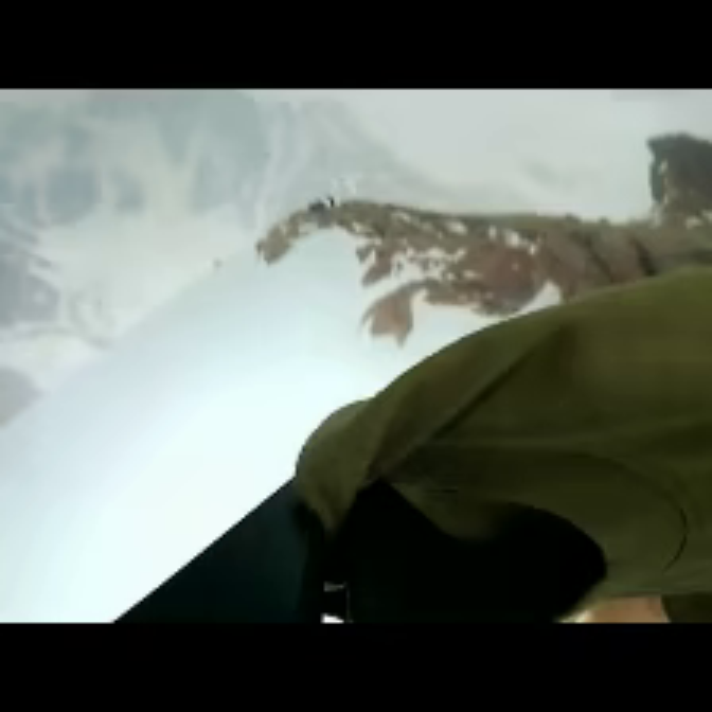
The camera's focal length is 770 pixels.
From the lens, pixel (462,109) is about 75.4 cm away.
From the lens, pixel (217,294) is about 71.5 cm away.
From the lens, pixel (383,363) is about 67.3 cm away.
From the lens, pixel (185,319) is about 70.9 cm away.
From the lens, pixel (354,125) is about 75.8 cm away.
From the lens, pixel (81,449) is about 68.1 cm away.
